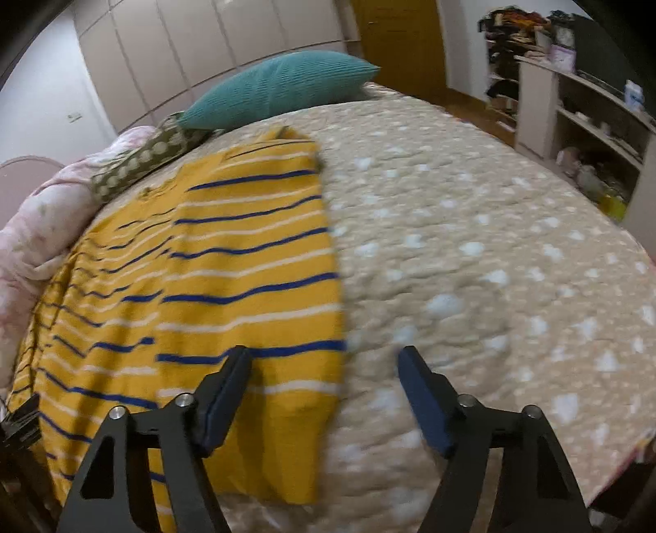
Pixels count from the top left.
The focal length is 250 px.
In the actual world, the point at (402,433) is how far from the point at (369,129)? Measure in centimeters. Number only.
33.3

Depth ordering question: the point at (511,284) in front of the point at (369,129) relative to the camera? (yes/no)
yes

Depth estimate for the point at (150,368), please. Measure in centimeters. Number only.
12.8

Which is closer: the point at (350,91), the point at (236,454)?
point at (236,454)

